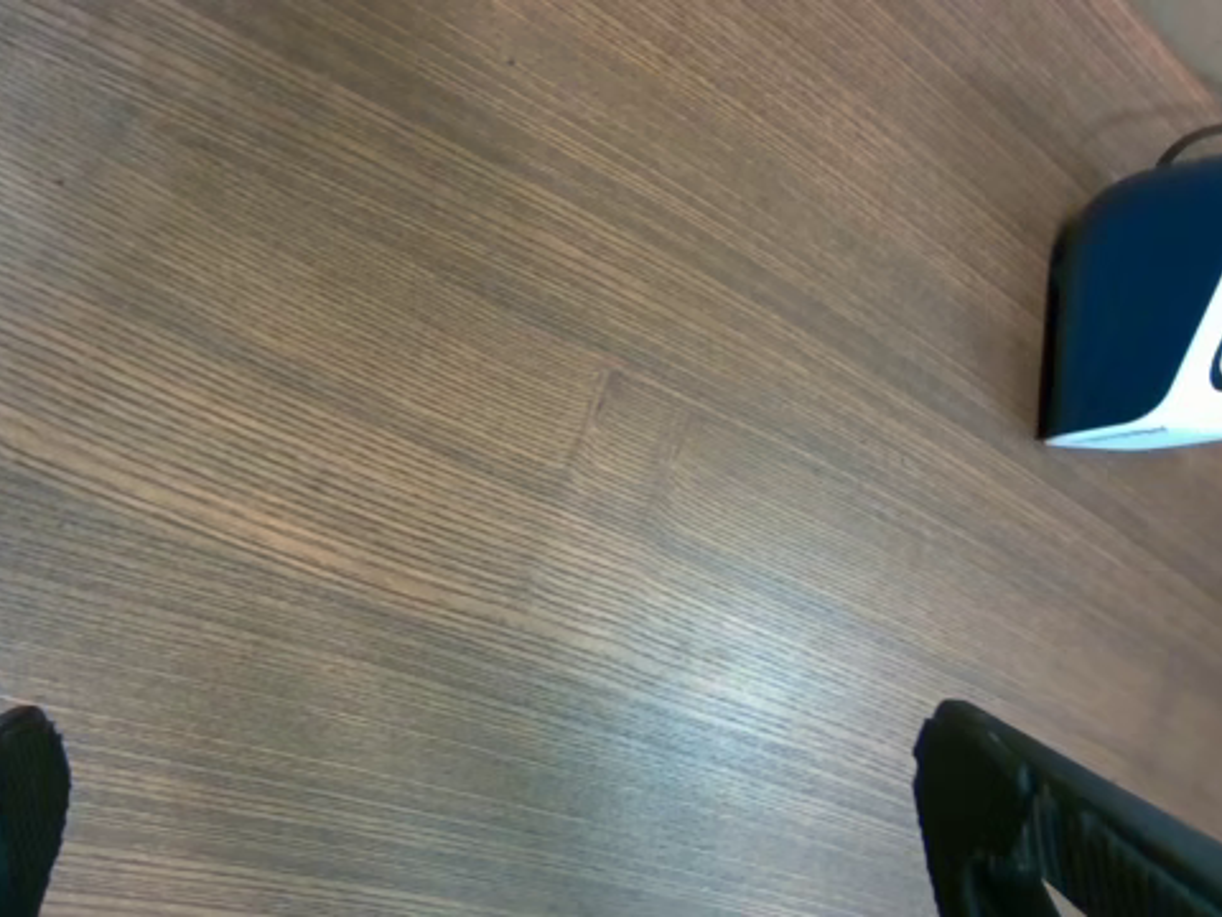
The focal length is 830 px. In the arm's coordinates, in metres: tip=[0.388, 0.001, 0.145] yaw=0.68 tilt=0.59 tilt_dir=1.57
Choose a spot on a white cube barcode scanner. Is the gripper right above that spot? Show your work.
White cube barcode scanner: pixel (1177, 322)
Where the gripper would land: (281, 570)
Offset right in the image ≈ 0.327 m
Offset up in the image ≈ 0.087 m
Image right, in the arm's axes = (cos(yaw), sin(yaw)) = (cos(0.68), sin(0.68)) = (0.778, 0.629)
Image up, in the arm's axes = (-sin(yaw), cos(yaw)) = (-0.629, 0.778)
Move = offset right × image right + offset up × image up = 0.327 × (0.778, 0.629) + 0.087 × (-0.629, 0.778) = (0.200, 0.273) m
Goal = tip + move = (0.388, 0.001) + (0.200, 0.273) = (0.588, 0.274) m
Length of the move = √(0.200² + 0.273²) = 0.338 m
Lined up (within 0.02 m)? 0.338 ≥ 0.02, so no
